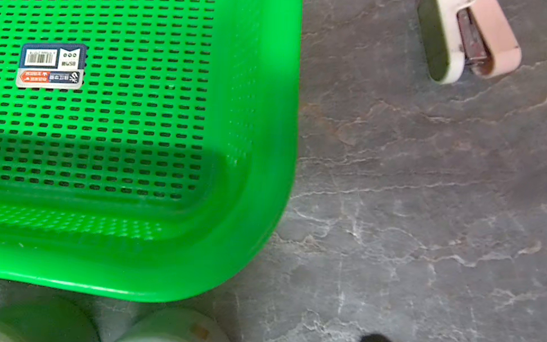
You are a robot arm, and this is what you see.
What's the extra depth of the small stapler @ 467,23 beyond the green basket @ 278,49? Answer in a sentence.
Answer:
It's 95 mm farther away.
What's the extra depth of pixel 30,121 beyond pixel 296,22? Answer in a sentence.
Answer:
It's 70 mm farther away.
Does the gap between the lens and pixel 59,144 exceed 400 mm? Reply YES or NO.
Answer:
NO
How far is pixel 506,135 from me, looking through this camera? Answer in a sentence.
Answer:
I'd estimate 286 mm.
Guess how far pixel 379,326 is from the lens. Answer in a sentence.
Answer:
That's 258 mm.
